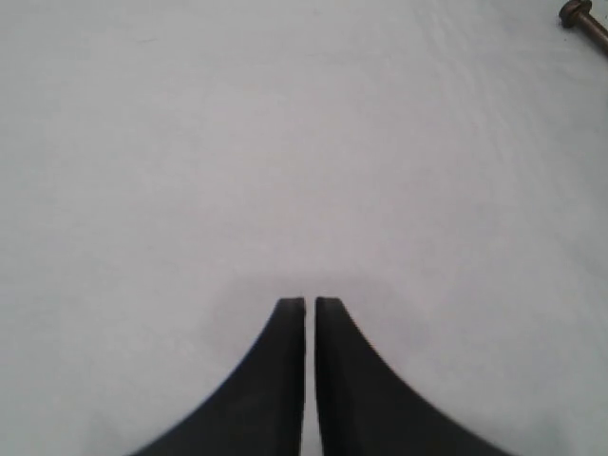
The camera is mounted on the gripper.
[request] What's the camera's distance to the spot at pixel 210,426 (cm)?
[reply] 6.5 centimeters
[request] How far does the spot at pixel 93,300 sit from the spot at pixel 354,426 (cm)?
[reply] 15.7 centimeters
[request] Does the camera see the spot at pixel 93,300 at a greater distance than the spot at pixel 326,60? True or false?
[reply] false
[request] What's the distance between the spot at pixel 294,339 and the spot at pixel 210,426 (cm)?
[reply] 3.0 centimeters
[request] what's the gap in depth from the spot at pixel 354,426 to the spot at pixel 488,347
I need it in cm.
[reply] 11.9 centimeters
